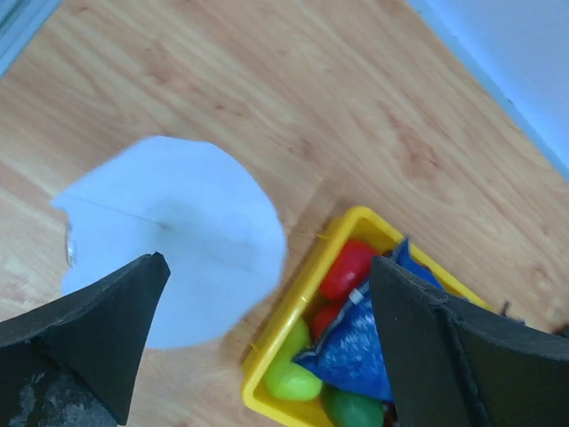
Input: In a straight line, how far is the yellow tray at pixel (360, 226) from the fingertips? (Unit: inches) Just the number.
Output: 12.3
